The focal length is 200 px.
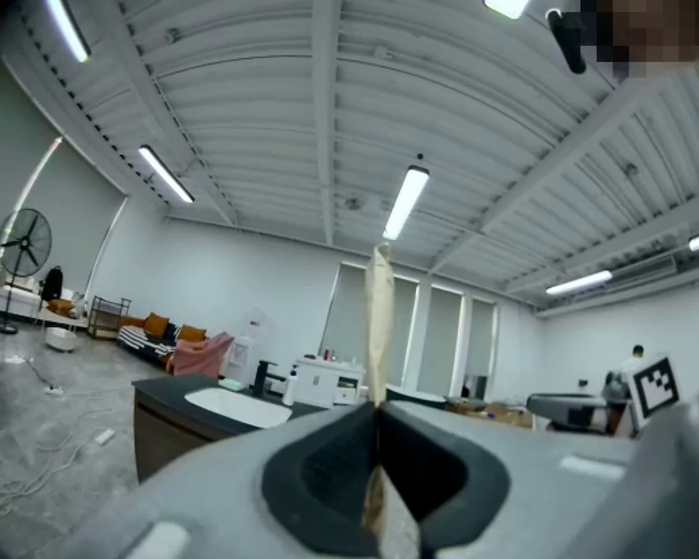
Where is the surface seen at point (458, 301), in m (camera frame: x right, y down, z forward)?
(2.140, 0.393, 3.639)

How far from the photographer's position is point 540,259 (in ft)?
7.473

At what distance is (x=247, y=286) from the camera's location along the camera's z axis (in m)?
3.397

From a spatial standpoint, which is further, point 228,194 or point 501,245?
point 228,194

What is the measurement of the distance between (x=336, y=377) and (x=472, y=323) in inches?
110.20

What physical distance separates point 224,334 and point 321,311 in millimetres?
1528

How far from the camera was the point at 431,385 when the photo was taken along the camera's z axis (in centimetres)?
308.3

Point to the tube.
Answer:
(377,323)

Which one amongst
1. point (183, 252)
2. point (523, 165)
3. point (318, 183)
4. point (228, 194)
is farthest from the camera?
point (183, 252)

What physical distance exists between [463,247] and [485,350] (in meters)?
2.318

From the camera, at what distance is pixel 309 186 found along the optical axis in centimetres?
250.6

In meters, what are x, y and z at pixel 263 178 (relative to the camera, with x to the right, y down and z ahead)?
(-1.135, -1.336, 2.498)

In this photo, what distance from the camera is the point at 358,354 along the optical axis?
3.224 metres

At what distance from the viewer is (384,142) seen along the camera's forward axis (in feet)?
5.543

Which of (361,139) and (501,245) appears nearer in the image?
(361,139)

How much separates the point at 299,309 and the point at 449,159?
2.931 metres

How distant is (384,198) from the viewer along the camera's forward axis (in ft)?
6.893

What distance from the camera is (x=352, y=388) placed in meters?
2.516
